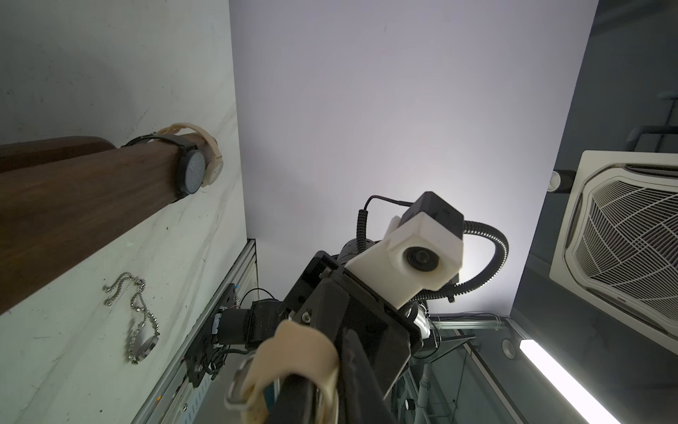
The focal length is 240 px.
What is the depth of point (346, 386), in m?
0.066
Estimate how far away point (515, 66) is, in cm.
66.2
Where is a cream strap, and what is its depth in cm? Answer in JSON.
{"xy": [300, 352], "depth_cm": 7.3}
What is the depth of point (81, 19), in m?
0.208
